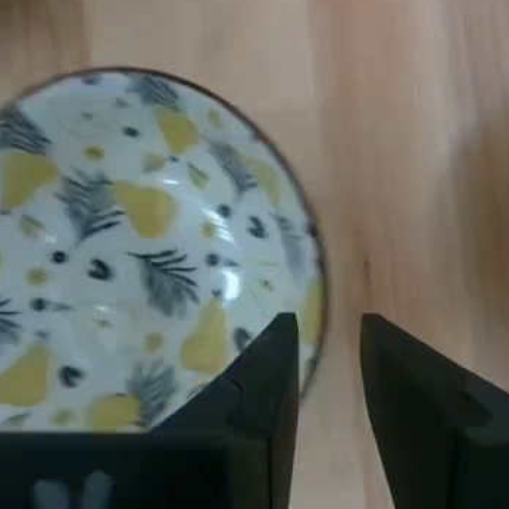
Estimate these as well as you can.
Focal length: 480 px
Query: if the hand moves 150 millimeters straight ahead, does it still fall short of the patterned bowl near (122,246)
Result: no
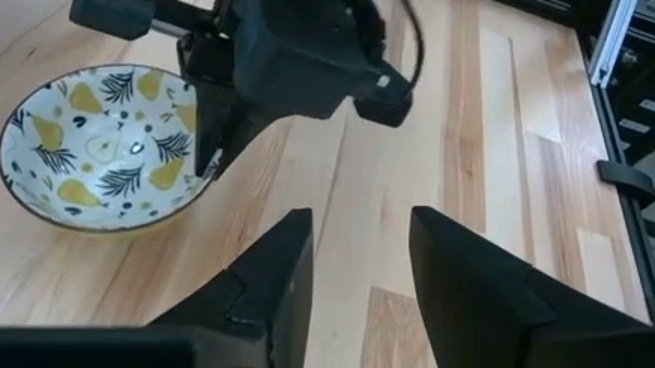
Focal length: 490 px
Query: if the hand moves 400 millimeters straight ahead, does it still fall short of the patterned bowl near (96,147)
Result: no
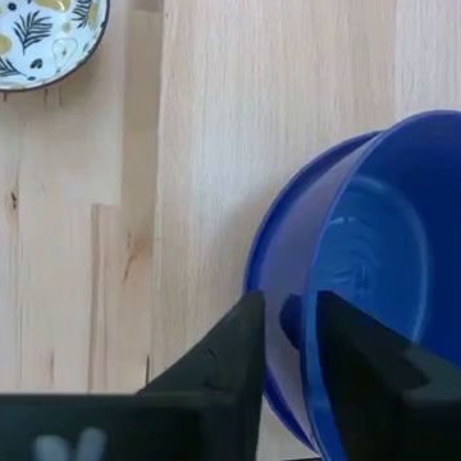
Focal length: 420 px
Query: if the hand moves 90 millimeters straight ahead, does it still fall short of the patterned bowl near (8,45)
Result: yes
